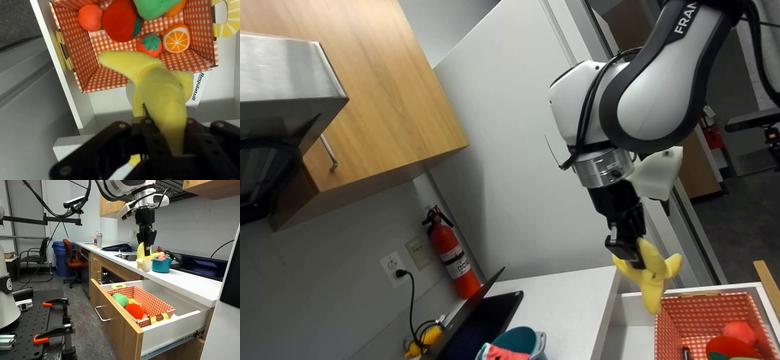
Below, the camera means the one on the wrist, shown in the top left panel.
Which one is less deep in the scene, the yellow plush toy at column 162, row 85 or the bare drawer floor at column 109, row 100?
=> The yellow plush toy is closer.
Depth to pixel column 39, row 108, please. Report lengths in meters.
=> Its depth is about 0.472 m.
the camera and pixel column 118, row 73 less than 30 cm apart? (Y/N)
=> N
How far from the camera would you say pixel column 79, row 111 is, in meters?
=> Roughly 0.436 m from the viewpoint.
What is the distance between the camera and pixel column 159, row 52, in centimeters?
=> About 38.9 cm from the camera.
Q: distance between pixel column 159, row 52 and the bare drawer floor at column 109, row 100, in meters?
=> Roughly 0.196 m.
